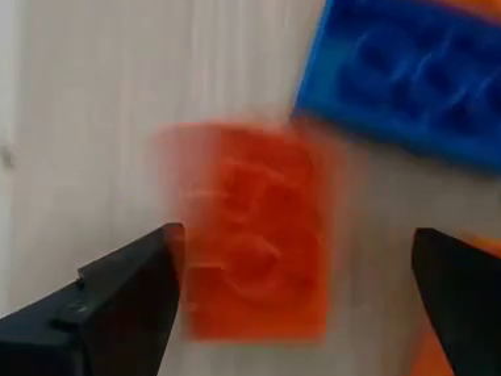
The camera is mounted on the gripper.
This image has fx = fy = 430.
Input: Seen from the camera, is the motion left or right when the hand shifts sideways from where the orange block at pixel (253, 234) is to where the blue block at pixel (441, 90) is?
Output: Right
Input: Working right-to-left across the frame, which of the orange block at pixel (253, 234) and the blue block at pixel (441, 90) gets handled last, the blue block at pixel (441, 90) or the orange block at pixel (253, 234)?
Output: The orange block
